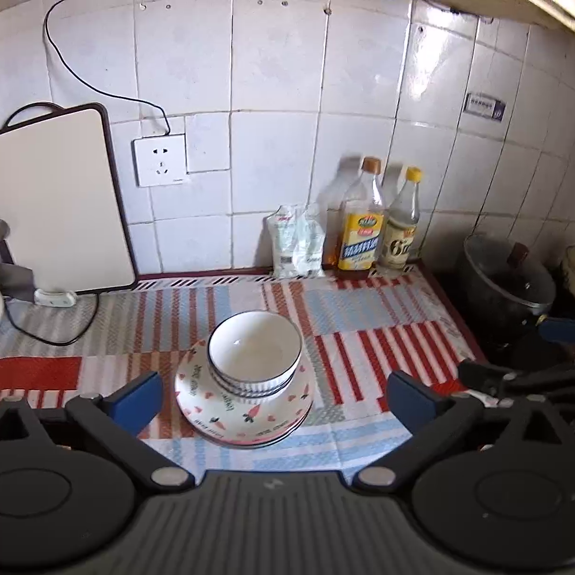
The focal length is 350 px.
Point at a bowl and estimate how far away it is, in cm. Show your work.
Location: (252, 349)
Edges: (207, 353), (300, 353)
Size in the image = 300 - 207 = 93 px
Physical size ≈ 11.9 cm
Depth = focal length * physical size / size in the image = 350 * 11.9 / 93 = 44.8 cm
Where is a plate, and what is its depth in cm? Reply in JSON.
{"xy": [231, 419], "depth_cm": 47.4}
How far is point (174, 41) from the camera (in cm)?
42.1
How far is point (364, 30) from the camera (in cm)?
44.7
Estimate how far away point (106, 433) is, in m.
0.075
